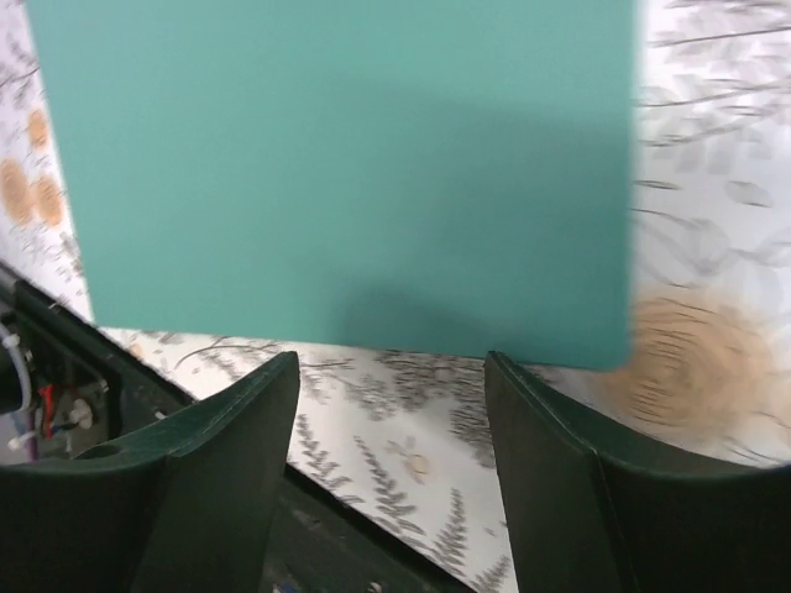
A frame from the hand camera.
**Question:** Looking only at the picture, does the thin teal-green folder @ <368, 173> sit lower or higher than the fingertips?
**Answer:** The thin teal-green folder @ <368, 173> is higher in the picture.

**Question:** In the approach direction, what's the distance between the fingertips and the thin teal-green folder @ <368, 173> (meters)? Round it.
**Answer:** Estimated 0.05 m.

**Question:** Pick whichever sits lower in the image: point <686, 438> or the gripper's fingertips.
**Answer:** In the image, point <686, 438> appears lower than the gripper's fingertips.

